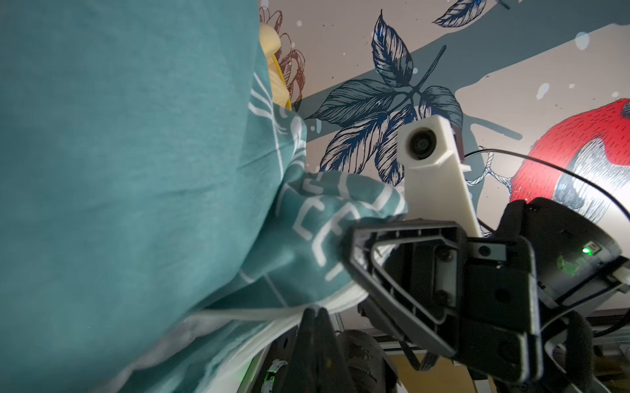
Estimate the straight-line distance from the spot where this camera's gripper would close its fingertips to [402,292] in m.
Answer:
0.044

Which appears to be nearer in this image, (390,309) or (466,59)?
(390,309)

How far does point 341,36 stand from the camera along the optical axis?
437mm

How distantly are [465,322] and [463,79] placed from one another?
433 millimetres

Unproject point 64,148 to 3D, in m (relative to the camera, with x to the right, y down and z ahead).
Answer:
(-0.044, -0.007, 0.039)

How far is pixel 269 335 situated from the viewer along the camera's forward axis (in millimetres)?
102

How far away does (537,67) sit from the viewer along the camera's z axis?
1.224 feet

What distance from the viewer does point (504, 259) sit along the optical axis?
0.413ft

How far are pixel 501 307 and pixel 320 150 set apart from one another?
0.423m

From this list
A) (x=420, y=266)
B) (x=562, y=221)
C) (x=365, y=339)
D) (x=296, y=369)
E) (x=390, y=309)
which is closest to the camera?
(x=296, y=369)

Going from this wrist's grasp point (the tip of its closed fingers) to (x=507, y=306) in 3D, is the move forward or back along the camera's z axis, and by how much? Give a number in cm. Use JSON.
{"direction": "forward", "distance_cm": 1.9}

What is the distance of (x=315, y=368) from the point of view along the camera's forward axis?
0.207 ft

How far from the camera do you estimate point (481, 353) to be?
0.107 meters

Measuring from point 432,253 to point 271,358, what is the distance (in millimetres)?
258

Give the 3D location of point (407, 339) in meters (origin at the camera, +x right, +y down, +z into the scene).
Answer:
(0.054, 0.080, 0.127)

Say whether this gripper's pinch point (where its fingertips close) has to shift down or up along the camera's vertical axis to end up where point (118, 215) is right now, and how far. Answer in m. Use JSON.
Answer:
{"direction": "up", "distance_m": 0.046}

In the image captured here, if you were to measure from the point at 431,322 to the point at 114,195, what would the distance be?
13.5cm

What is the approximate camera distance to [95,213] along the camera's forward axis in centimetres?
4.3

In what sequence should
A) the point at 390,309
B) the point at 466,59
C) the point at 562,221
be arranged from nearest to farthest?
1. the point at 390,309
2. the point at 562,221
3. the point at 466,59

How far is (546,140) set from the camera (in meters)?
0.395

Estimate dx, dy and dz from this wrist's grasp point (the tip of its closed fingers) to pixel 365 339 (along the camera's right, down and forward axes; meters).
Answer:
(0.062, 0.114, 0.169)

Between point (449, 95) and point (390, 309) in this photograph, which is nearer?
point (390, 309)

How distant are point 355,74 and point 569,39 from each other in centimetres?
34.0

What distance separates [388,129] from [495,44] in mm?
212

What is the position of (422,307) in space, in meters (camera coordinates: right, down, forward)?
(0.055, 0.054, 0.110)

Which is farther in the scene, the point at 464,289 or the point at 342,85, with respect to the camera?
the point at 342,85

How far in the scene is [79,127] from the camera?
0.040 m
